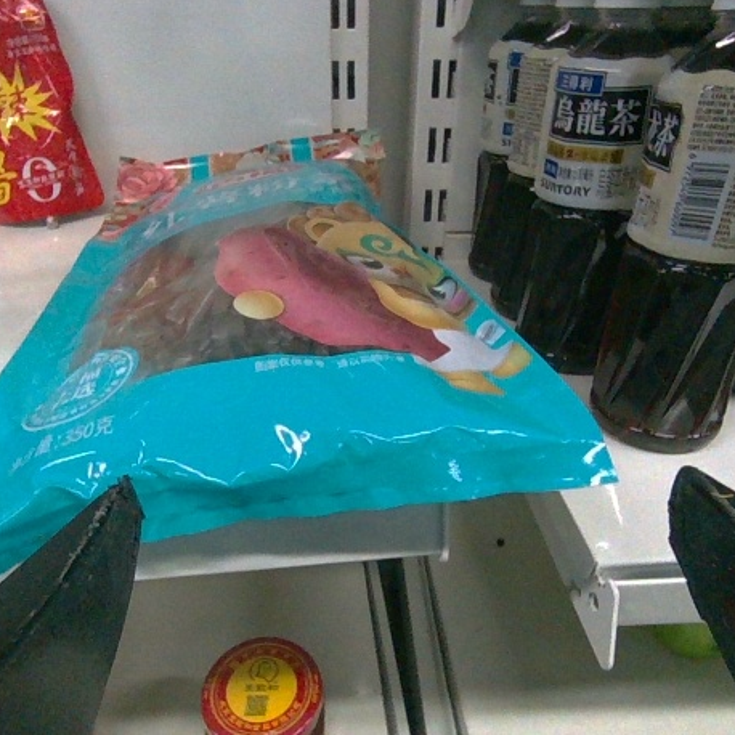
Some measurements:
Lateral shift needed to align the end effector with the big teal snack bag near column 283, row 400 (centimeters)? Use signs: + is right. -2.8
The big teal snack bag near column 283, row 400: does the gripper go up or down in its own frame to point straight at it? down
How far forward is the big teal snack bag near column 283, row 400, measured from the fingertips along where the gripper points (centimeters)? 9.5
